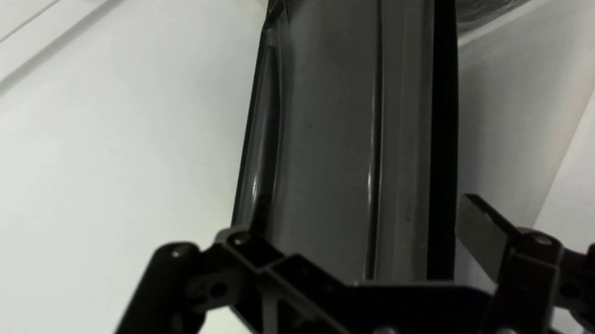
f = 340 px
From the camera's point of view, is the surface at (21, 180) or the surface at (474, 244) farther away? Answer in a sentence. Between the surface at (474, 244) and the surface at (21, 180), the more distant from the lens is the surface at (21, 180).
From the camera's point of view, is the surface at (414, 49) or the surface at (43, 286) farther away? Answer in a sentence. Between the surface at (43, 286) and the surface at (414, 49), the more distant from the lens is the surface at (43, 286).
From the camera's point of view, is the surface at (326, 40) or the surface at (580, 155) farther away? Answer in a sentence. Between the surface at (580, 155) and the surface at (326, 40), the more distant from the lens is the surface at (326, 40).
